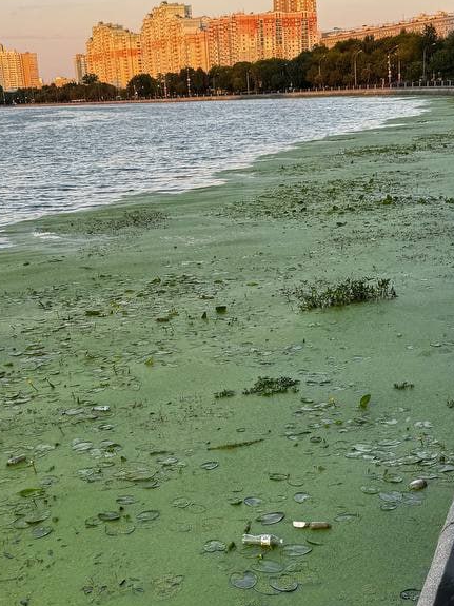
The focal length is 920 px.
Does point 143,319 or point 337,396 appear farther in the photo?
point 143,319

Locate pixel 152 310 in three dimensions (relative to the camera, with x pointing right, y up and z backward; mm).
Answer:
(-1052, -118, -13050)

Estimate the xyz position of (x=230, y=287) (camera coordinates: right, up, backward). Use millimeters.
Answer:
(47, 219, -14128)

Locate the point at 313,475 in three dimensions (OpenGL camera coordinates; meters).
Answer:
(0.66, -1.31, -6.89)

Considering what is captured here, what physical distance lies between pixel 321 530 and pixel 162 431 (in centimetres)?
246

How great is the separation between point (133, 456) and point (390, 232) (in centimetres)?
1149

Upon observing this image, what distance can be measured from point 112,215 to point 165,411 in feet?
54.5

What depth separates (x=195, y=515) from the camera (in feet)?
20.9

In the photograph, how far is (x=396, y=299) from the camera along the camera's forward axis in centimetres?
1235

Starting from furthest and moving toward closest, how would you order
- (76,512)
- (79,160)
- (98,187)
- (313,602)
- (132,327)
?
(79,160) > (98,187) > (132,327) > (76,512) > (313,602)

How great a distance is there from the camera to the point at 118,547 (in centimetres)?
601

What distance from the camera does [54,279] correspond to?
1603cm

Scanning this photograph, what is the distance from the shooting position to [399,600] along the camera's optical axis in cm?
515

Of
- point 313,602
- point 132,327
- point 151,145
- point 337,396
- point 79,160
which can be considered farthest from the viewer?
point 151,145

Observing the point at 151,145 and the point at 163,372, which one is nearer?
the point at 163,372

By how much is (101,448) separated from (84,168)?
128ft

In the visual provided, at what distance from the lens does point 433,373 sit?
30.0ft

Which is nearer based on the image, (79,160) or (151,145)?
(79,160)

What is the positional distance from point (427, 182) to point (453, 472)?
20344 mm

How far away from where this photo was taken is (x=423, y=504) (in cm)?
629

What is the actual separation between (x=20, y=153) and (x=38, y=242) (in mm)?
43992

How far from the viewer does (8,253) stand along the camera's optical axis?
64.2 ft

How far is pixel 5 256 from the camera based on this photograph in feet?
62.9
